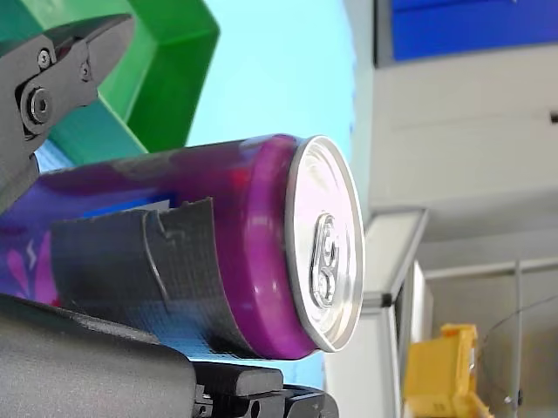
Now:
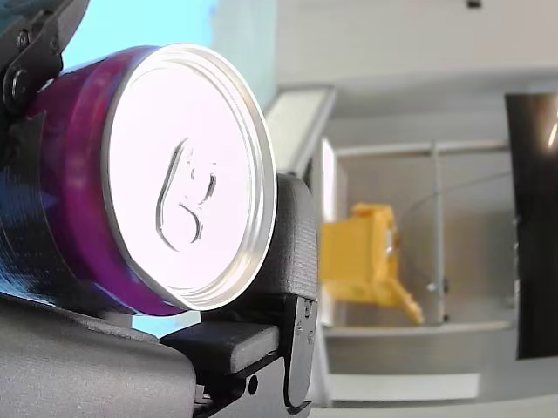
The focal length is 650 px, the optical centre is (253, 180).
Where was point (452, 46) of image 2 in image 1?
[538, 164]
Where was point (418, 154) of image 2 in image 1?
[503, 274]
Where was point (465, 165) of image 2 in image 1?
[545, 282]
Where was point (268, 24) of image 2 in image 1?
[362, 145]
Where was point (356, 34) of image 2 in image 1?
[447, 155]
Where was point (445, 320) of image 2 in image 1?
out of view
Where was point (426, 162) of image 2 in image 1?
[510, 281]
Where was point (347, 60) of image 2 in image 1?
[439, 182]
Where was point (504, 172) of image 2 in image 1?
out of view
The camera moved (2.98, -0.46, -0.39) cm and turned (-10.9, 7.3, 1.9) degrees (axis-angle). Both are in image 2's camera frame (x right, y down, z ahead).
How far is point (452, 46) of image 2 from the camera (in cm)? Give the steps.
Match in image 1: (538, 164)
Lens distortion: too large to triangulate
Depth by eye ≈ 189.0 cm
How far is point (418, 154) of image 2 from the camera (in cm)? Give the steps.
Match in image 1: (503, 274)
Lens distortion: too large to triangulate
Depth by eye ≈ 191.2 cm
